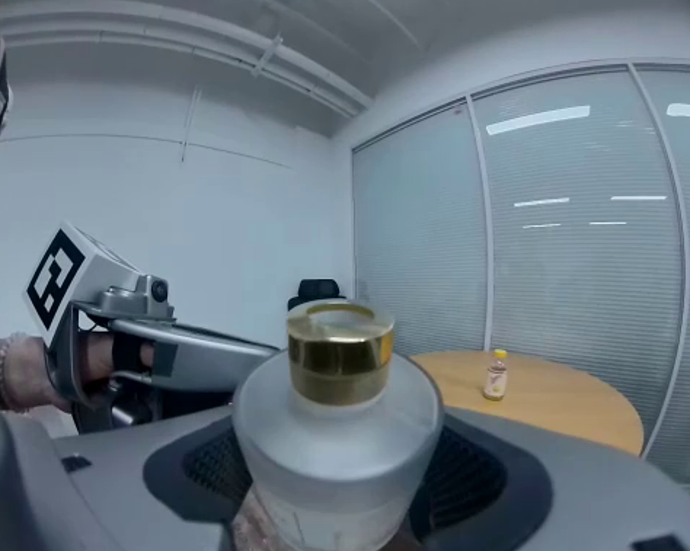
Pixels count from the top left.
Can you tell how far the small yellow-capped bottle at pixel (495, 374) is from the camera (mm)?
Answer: Somewhere near 595mm.
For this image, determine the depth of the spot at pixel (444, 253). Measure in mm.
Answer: That's 1369mm.
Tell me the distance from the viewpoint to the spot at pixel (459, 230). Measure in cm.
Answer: The camera is 129.7cm from the spot at pixel (459, 230).
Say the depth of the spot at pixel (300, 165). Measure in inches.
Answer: About 73.6in.
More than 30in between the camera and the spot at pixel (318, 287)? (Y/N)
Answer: Y.
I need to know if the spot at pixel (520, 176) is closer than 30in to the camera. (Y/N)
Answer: N.
